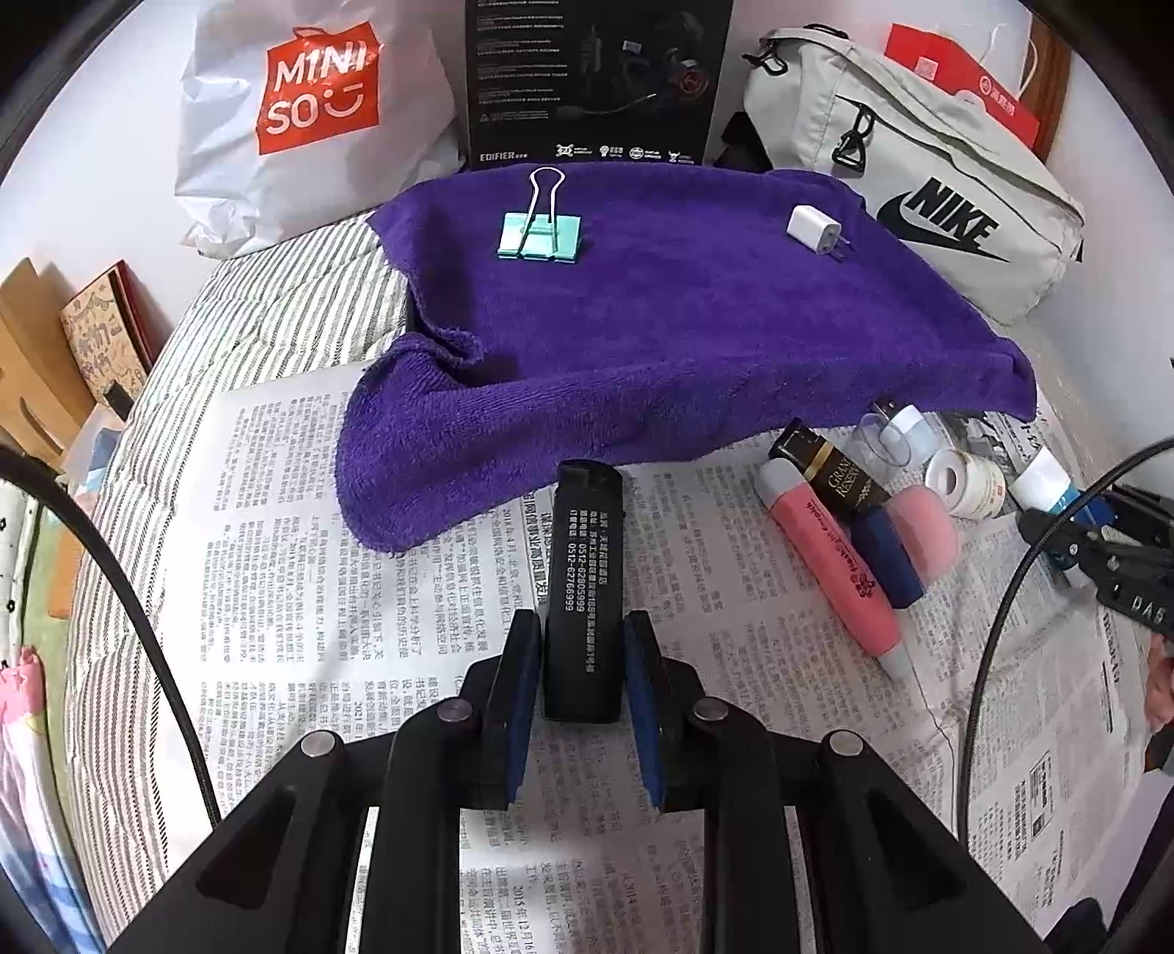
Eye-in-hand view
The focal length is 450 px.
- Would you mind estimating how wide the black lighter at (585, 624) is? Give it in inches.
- Probably around 0.8 inches.
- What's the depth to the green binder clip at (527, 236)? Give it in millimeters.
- Its depth is about 206 millimeters.
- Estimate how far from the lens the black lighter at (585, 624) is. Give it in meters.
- Approximately 0.116 meters.
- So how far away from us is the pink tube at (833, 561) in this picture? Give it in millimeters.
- I'd say 129 millimeters.
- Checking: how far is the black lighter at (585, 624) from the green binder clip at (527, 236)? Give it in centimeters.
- About 19.9 centimeters apart.
